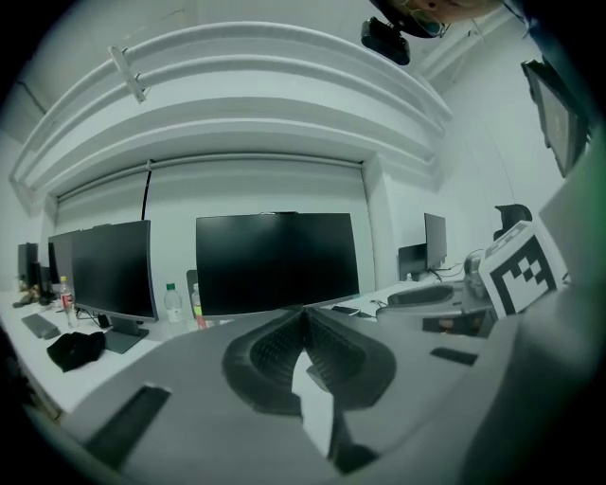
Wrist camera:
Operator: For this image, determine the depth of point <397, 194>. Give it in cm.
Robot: Around 100.7 cm.
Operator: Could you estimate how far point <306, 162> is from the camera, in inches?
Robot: It's roughly 39.9 in from the lens.
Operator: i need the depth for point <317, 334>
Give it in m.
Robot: Somewhere near 0.089 m.
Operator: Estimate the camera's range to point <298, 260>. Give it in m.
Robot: I'd estimate 0.445 m.
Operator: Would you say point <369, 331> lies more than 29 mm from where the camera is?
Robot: yes
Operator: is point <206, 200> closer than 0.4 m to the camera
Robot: no
